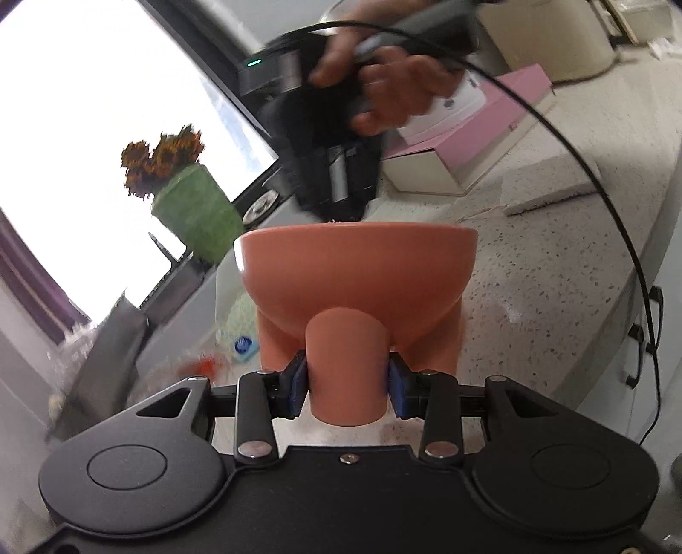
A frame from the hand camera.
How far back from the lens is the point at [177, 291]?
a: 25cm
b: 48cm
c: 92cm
b
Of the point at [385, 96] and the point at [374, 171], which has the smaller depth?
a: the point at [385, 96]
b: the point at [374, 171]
a
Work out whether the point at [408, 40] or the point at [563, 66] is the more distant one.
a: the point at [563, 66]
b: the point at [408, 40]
a
